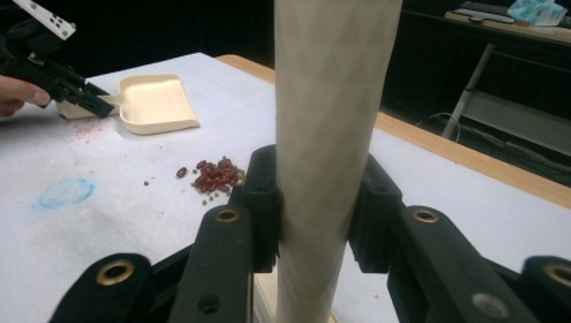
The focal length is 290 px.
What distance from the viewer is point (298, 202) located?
7.7cm

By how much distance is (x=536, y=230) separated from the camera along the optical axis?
0.323m

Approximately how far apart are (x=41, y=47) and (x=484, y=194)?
0.570 meters

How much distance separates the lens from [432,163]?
0.409 metres

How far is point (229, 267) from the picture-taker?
0.181 ft

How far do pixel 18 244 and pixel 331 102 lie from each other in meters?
0.328

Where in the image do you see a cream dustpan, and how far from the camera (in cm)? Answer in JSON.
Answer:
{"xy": [159, 100], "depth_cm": 48.8}

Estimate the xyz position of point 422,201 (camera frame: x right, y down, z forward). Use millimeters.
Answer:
(163, 47, 346)

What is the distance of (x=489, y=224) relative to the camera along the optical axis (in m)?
0.326

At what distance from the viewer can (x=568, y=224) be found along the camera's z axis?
0.336 metres

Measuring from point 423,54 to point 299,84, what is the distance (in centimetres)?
186.1

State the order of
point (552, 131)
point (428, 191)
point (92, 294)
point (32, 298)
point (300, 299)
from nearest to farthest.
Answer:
point (92, 294)
point (300, 299)
point (32, 298)
point (428, 191)
point (552, 131)

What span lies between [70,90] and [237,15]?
1.328m

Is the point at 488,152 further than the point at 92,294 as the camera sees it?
Yes

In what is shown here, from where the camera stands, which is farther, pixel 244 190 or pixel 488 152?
pixel 488 152

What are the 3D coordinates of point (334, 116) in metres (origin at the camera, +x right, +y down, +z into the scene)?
(0.011, -0.010, 0.062)

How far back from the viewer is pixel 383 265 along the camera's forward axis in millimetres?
81

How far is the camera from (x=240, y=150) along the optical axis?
39.9cm
